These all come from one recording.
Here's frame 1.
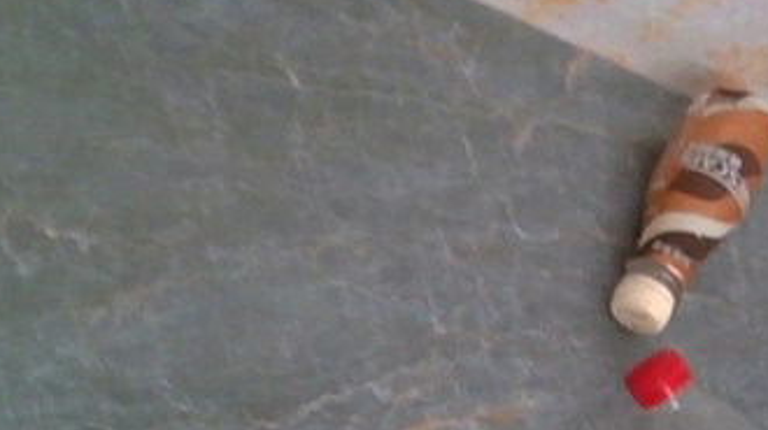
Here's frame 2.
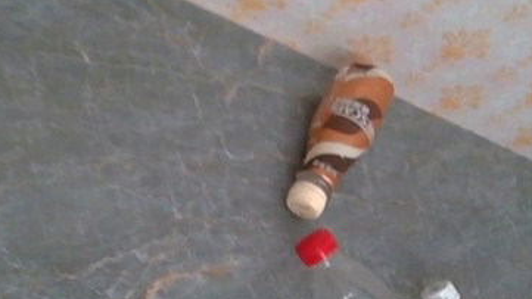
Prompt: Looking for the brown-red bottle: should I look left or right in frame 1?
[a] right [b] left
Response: [a] right

